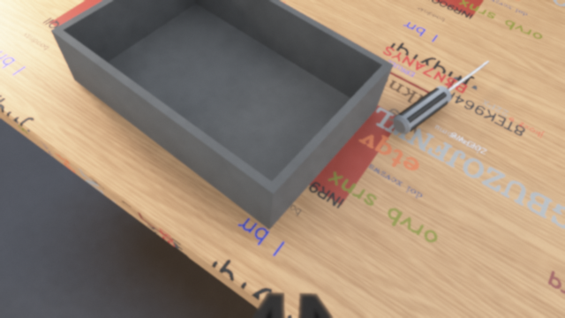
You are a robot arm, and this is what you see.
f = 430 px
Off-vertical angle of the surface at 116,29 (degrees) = 0
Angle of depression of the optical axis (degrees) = 57
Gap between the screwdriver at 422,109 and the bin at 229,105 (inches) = 0.9
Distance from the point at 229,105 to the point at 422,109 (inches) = 7.7
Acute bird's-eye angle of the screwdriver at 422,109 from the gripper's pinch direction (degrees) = 40
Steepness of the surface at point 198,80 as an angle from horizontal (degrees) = 0
